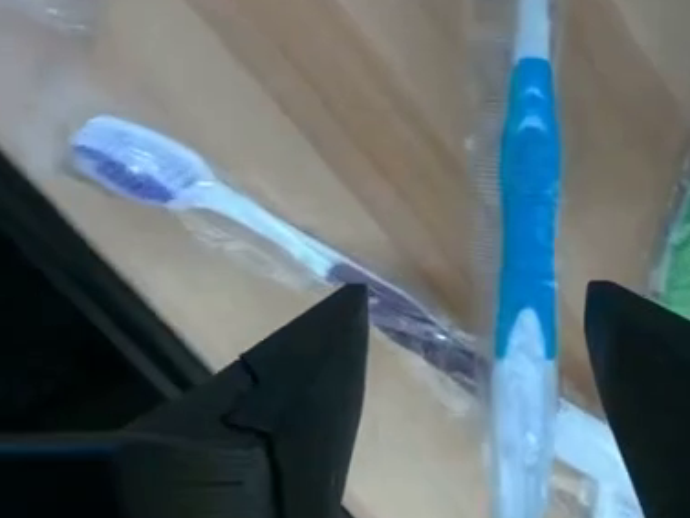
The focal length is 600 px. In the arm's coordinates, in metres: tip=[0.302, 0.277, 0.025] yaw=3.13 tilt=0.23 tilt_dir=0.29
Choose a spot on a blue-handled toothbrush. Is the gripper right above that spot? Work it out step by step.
Blue-handled toothbrush: at (528, 198)
Going straight down, the gripper lands at: (499, 282)
Gap right in the image ≈ 0.005 m
Gap up in the image ≈ 0.017 m
Image right, in the arm's axes = (cos(yaw), sin(yaw)) = (cos(3.13), sin(3.13)) = (-1.000, 0.012)
Image up, in the arm's axes = (-sin(yaw), cos(yaw)) = (-0.012, -1.000)
Move = gap right * image right + gap up * image up = 0.005 * (-1.000, 0.012) + 0.017 * (-0.012, -1.000) = (-0.005, -0.017) m
Goal = tip + move = (0.302, 0.277) + (-0.005, -0.017) = (0.297, 0.260) m
Distance to move = sqrt((-0.005)^2 + (-0.017)^2) = 0.018 m
Lined up (within 0.02 m)? 0.018 < 0.02, so yes
